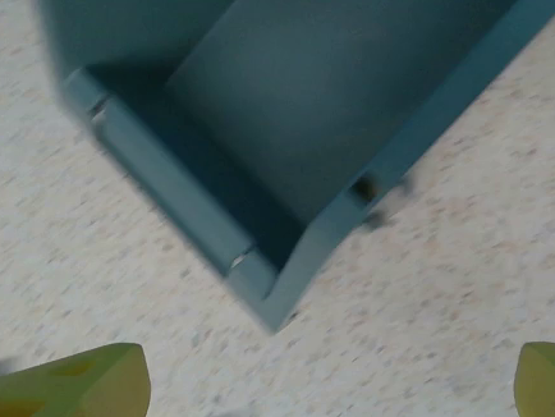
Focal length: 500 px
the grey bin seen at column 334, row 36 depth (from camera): 25 cm
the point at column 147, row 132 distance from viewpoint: 22 cm
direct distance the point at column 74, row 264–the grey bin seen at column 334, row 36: 19 cm
